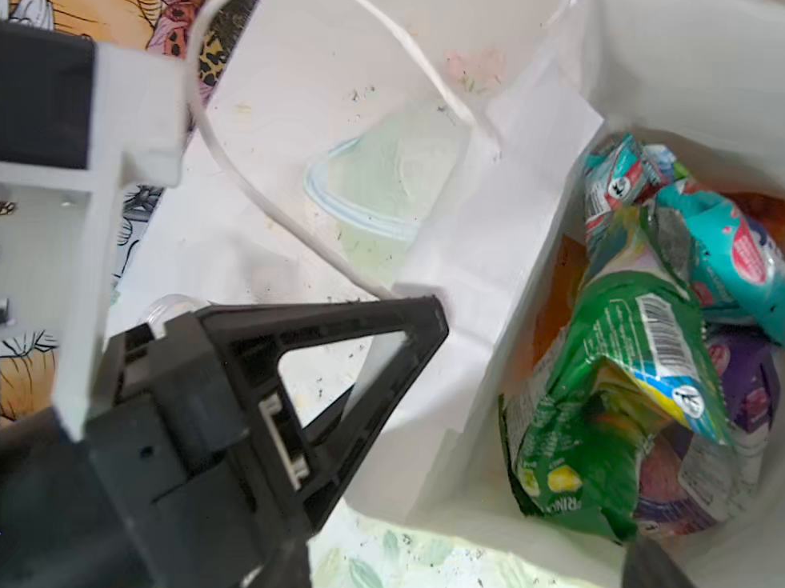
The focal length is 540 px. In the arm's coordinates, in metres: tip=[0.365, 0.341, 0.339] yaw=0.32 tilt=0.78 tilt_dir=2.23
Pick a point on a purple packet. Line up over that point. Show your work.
Purple packet: pixel (752, 395)
Where the gripper would land: (562, 483)
Offset right in the picture: about 0.084 m
Offset up in the picture: about 0.032 m
Picture right, in the arm's axes = (cos(yaw), sin(yaw)) = (cos(0.32), sin(0.32)) = (0.949, 0.315)
Picture up, in the arm's axes = (-sin(yaw), cos(yaw)) = (-0.315, 0.949)
Move = offset right * picture right + offset up * picture up = 0.084 * (0.949, 0.315) + 0.032 * (-0.315, 0.949) = (0.070, 0.057) m
Goal = tip + move = (0.365, 0.341) + (0.070, 0.057) = (0.435, 0.398) m
Length of the move = sqrt(0.070^2 + 0.057^2) = 0.090 m
Lined up to begin with (within 0.02 m)? 0.090 >= 0.02, so no
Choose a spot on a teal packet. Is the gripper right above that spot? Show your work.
Teal packet: pixel (736, 261)
Where the gripper would land: (562, 483)
Offset right in the picture: about 0.076 m
Offset up in the picture: about 0.084 m
Picture right, in the arm's axes = (cos(yaw), sin(yaw)) = (cos(0.32), sin(0.32)) = (0.949, 0.315)
Picture up, in the arm's axes = (-sin(yaw), cos(yaw)) = (-0.315, 0.949)
Move = offset right * picture right + offset up * picture up = 0.076 * (0.949, 0.315) + 0.084 * (-0.315, 0.949) = (0.046, 0.104) m
Goal = tip + move = (0.365, 0.341) + (0.046, 0.104) = (0.411, 0.445) m
Length of the move = sqrt(0.046^2 + 0.104^2) = 0.114 m
Lined up (within 0.02 m)? 0.114 >= 0.02, so no
